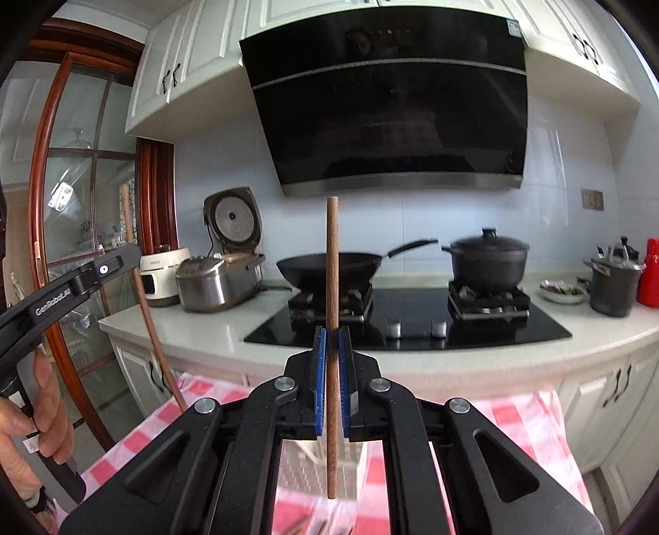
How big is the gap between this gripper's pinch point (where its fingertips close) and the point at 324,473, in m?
0.223

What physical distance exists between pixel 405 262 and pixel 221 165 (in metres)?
0.946

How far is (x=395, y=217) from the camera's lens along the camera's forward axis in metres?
0.929

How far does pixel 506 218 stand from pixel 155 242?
1.703 metres

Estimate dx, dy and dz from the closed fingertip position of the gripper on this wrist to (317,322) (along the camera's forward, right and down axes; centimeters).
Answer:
(52.9, -3.7, 9.4)

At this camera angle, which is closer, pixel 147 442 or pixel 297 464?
pixel 297 464

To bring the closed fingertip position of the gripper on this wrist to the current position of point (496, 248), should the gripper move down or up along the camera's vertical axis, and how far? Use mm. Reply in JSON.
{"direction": "up", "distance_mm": 94}

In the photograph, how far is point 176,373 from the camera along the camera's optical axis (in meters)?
0.617

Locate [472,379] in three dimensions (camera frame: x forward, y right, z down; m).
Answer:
(0.375, 0.253, 0.192)

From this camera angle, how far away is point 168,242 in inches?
46.44

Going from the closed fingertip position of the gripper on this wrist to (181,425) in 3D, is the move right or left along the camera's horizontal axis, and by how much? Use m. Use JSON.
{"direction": "left", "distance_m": 0.043}

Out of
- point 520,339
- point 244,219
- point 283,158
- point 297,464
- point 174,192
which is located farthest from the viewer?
point 174,192

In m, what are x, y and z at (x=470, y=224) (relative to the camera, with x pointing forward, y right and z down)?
(0.859, 0.534, -0.183)

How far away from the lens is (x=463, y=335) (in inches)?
19.71

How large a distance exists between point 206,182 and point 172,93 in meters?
0.508

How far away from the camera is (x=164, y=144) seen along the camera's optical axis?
3.542 feet

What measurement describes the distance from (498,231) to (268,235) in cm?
95.7

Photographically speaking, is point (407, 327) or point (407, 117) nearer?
point (407, 327)

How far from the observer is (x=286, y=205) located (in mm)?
1027

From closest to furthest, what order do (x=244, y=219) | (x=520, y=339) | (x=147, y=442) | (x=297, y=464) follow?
(x=297, y=464), (x=147, y=442), (x=520, y=339), (x=244, y=219)

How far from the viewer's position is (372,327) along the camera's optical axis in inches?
23.74

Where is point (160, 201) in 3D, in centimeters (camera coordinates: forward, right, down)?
(114.2, -94.2, -39.1)

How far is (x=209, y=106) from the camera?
819 millimetres

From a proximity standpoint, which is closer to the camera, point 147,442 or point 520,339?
point 147,442

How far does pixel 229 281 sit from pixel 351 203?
0.537 m

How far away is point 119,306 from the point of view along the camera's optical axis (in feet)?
3.591

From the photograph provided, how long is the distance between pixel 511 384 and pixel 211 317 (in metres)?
0.827
